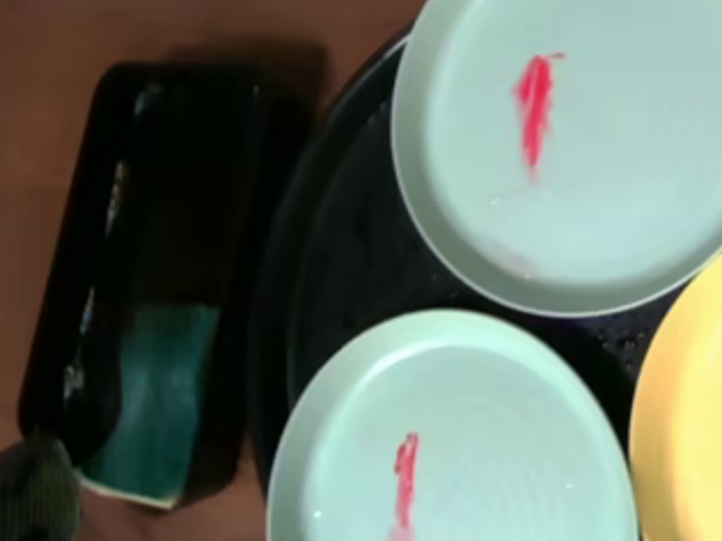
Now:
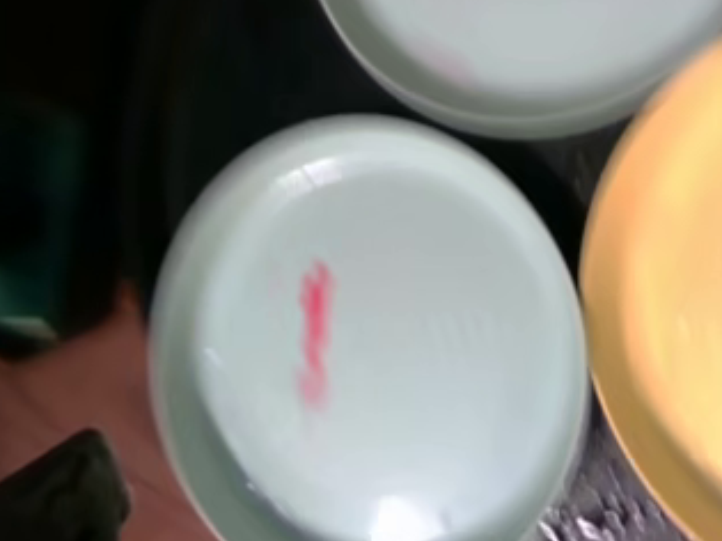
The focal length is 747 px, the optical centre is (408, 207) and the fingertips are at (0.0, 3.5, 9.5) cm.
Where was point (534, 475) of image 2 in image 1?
out of view
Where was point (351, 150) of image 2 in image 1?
[436, 336]
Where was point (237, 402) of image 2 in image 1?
out of view
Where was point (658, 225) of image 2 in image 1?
[695, 392]
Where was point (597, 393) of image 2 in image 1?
out of view
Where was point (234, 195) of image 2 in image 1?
[340, 378]
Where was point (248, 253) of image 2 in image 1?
[351, 426]
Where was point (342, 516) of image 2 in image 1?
out of view
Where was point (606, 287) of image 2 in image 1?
[654, 448]
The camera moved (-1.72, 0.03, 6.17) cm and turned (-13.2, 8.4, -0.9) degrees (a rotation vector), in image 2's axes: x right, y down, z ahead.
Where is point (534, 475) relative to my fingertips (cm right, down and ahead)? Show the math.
In image 1: out of view, so can't triangulate
Estimated depth: about 26.9 cm
Right of the camera = (x - centre x) * depth / focal length = (534 - 408) * 26.9 / 747 = 4.5 cm
Down from the camera = (y - centre y) * depth / focal length = (475 - 207) * 26.9 / 747 = 9.7 cm
Offset = (right, down, depth) - fingertips = (4.5, 9.7, 26.9) - (0.0, 3.5, 9.5) = (4.5, 6.2, 17.4) cm
If I closed now, would that point be between the fingertips? no
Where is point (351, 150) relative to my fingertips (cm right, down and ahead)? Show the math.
In image 1: (436, 336)
Lens distortion: small
With the camera's turn undone = (436, 336) rotated by (13.2, -8.4, 0.9) degrees = (325, 162)
Parallax in x = 325 - 351 = -26 px
Pixels from centre = 325 - 408 = -83 px
Depth = (focal length * move right - pixels from centre * move ahead) / parallax = (747 * (-1.72) - (-83) * 6.17) / (-26) = (-1284.84 - (-512.11)) / (-26) = -772.73 / (-26) = 29.7 cm
Right of the camera = (x - centre x) * depth / focal length = (351 - 408) * 29.7 / 747 = -2.3 cm
Down from the camera = (y - centre y) * depth / focal length = (150 - 207) * 29.7 / 747 = -2.3 cm
Offset = (right, down, depth) - fingertips = (-2.3, -2.3, 29.7) - (0.0, 3.5, 9.5) = (-2.3, -5.8, 20.2) cm
If I closed now, would that point be between the fingertips? no
